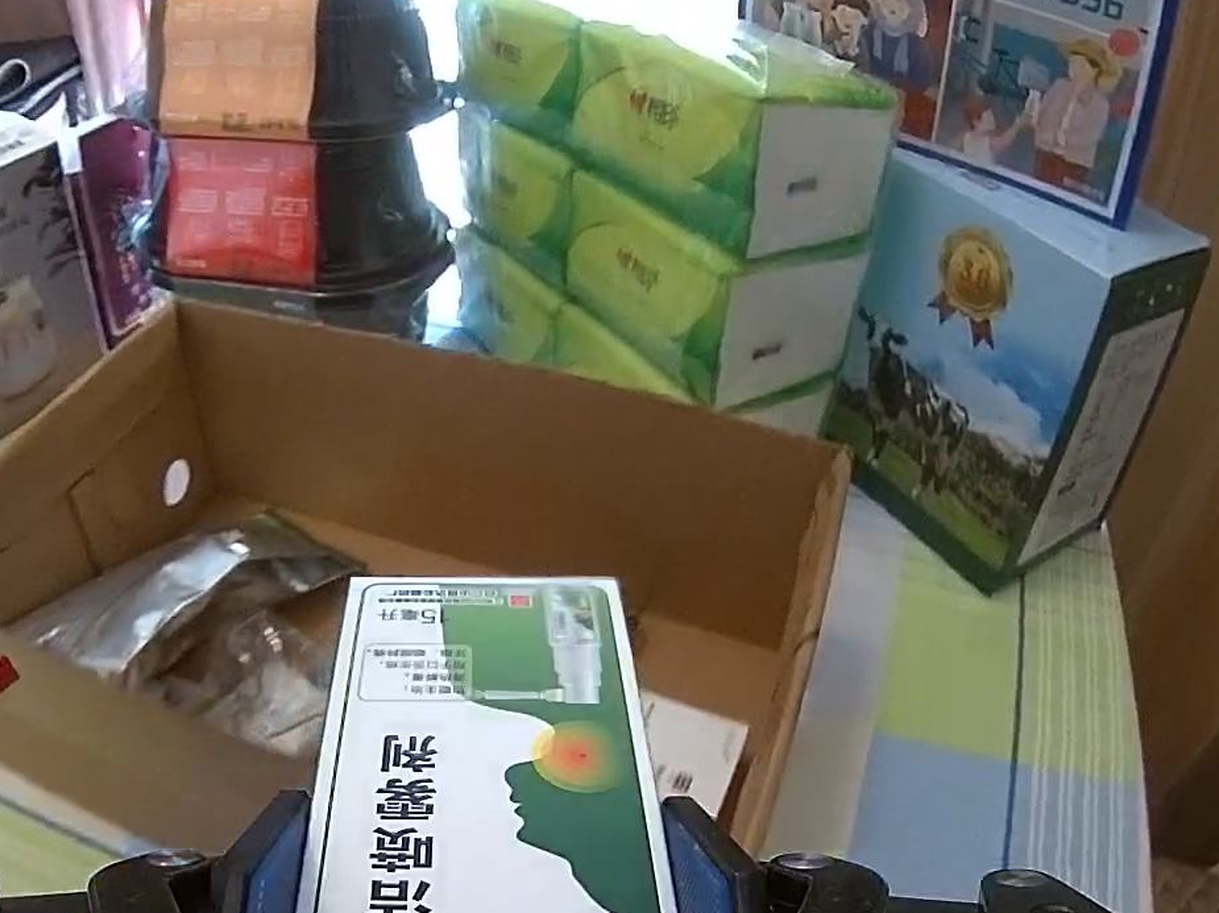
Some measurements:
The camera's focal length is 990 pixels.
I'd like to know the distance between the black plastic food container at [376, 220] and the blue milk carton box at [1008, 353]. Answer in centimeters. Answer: Approximately 35.3 cm.
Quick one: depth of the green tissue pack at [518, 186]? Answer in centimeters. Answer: Approximately 53.9 cm.
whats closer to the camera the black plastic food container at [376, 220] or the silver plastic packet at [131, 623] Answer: The silver plastic packet.
